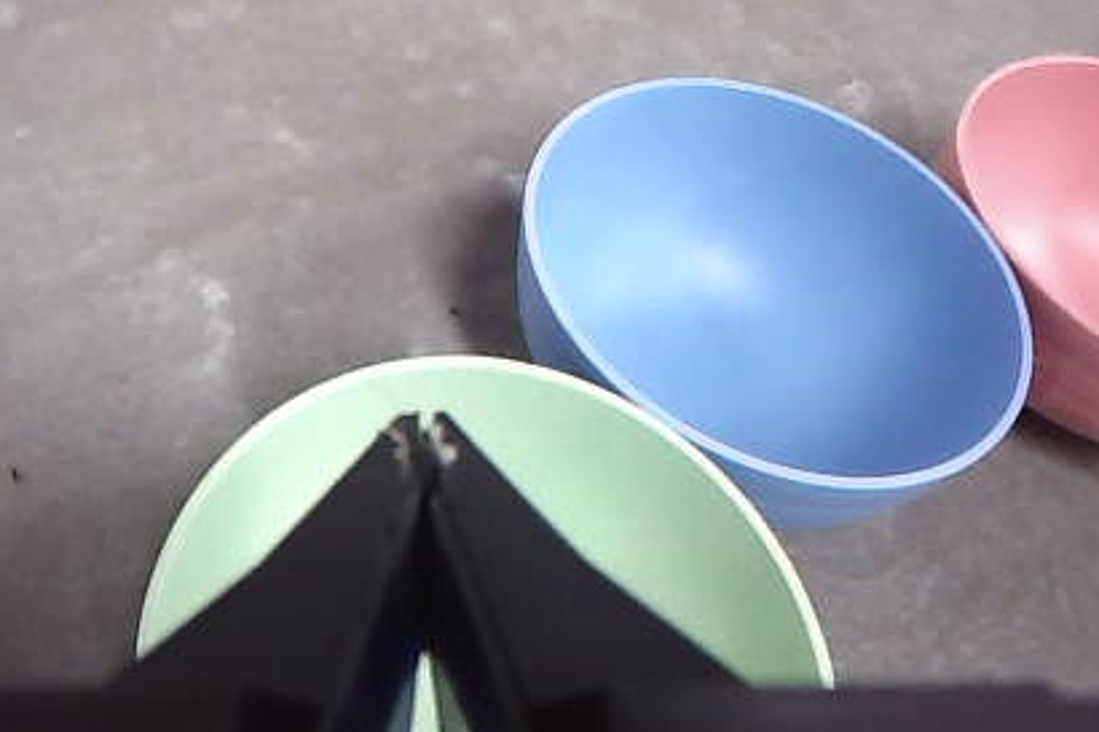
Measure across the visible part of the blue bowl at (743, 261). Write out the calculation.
Real size ≈ 14.8 cm
Edges: (550, 138), (996, 444)
Apparent size = √((996 − 550)² + (444 − 138)²) = 541 px
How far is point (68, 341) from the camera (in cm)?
38.5
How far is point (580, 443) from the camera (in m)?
0.314
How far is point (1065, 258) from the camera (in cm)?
47.3
